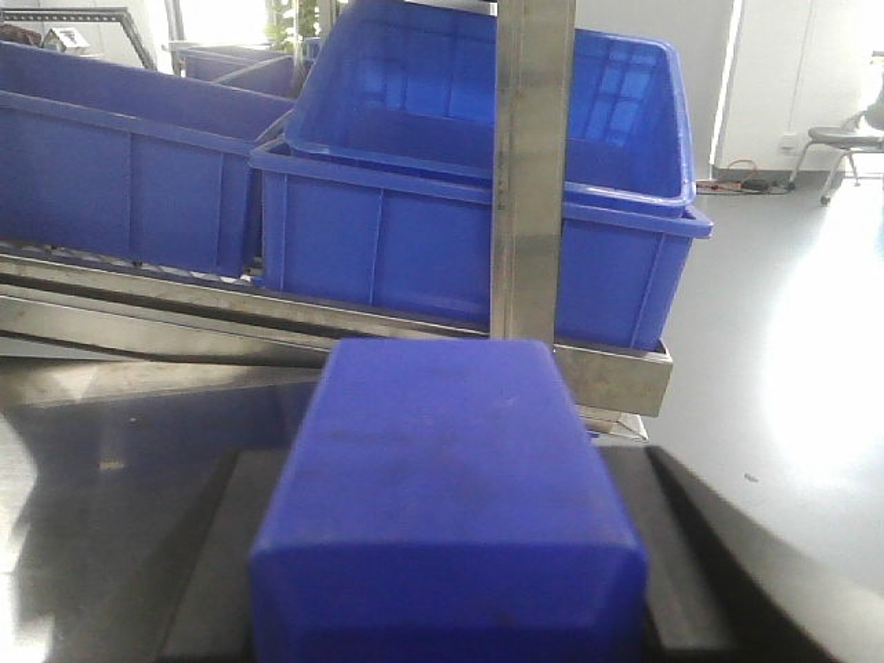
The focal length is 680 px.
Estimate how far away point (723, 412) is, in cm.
212.3
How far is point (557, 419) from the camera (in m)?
0.093
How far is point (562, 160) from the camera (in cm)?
60.4
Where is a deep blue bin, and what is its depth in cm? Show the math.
Position in the image: (446, 525)
Opposite edges: (272, 501), (619, 501)
Size in pixels = 619 - 272 = 347 px
True size ~ 3.9 cm
Distance = focal length * true size / size in pixels = 680 * 3.9 / 347 = 7.6 cm
